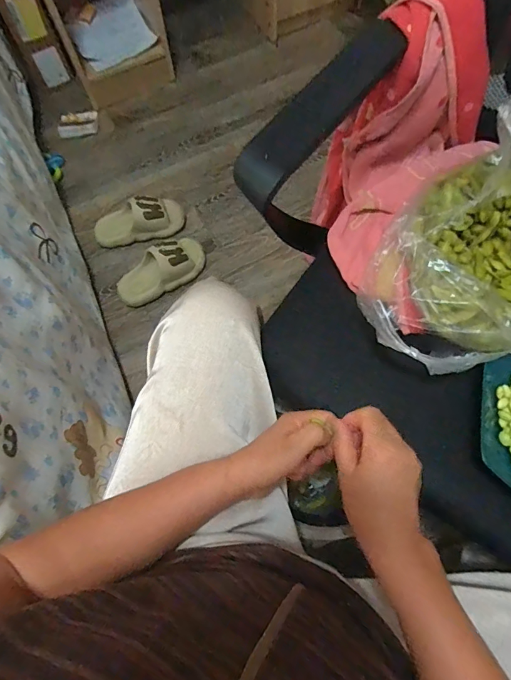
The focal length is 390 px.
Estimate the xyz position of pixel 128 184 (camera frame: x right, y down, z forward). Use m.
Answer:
(-0.355, -0.433, 1.103)

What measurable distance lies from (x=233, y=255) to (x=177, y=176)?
0.316 m

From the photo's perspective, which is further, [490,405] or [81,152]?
[81,152]

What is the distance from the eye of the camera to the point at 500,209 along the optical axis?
0.460 metres

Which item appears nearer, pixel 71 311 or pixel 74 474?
pixel 74 474

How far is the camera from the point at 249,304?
471 millimetres

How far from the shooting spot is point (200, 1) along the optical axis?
1429mm

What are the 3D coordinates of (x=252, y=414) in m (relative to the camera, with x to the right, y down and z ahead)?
(-0.004, 0.089, 0.463)

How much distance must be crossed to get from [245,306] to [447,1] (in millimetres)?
356

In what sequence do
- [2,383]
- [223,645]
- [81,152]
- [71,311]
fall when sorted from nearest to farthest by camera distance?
[223,645], [2,383], [71,311], [81,152]

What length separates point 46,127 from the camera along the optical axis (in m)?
1.243

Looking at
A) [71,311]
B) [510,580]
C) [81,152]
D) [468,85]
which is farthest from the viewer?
[81,152]

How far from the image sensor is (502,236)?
470mm

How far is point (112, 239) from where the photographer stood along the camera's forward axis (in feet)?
3.327

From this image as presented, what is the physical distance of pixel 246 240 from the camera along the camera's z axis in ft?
3.422

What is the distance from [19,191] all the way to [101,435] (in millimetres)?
531

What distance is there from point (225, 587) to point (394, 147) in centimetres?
52.6

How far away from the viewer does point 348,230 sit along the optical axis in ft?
1.659

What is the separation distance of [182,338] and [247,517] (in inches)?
8.17

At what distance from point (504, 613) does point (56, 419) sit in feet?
1.923

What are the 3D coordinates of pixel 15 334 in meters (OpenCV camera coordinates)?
(-0.353, -0.008, 0.575)

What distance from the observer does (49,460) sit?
1.711ft

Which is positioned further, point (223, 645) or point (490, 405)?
point (490, 405)
